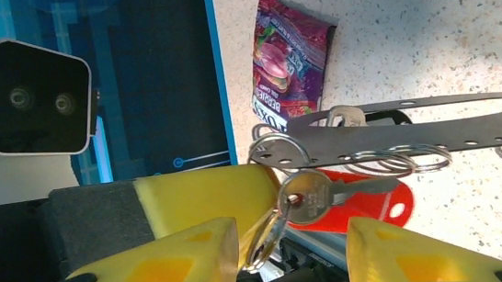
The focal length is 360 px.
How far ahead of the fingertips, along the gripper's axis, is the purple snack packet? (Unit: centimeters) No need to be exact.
28
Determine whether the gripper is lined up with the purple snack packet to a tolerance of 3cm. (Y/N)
N.
